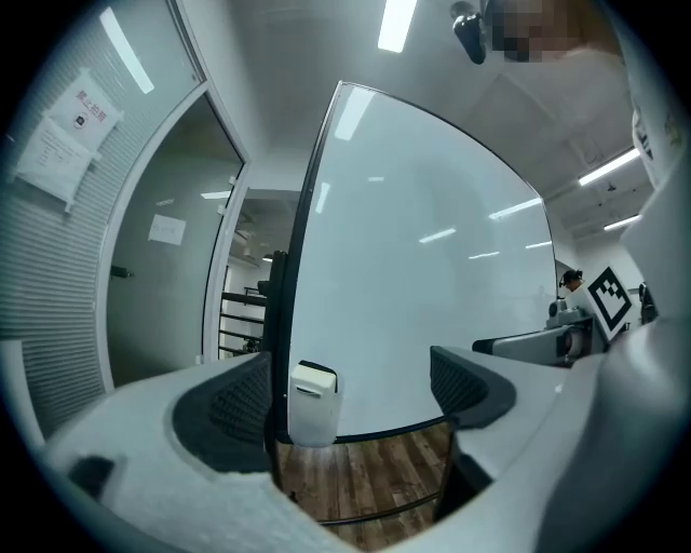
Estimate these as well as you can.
Of the two, the surface at (x=390, y=407) and the eraser at pixel (x=314, y=380), which is closest to the camera?
the eraser at pixel (x=314, y=380)
Could you figure out which of the surface at (x=352, y=286) and the surface at (x=373, y=147) is farther away?
the surface at (x=373, y=147)
How far away does the surface at (x=436, y=157) sit from the point where this was shot? No need to be exact.
34cm
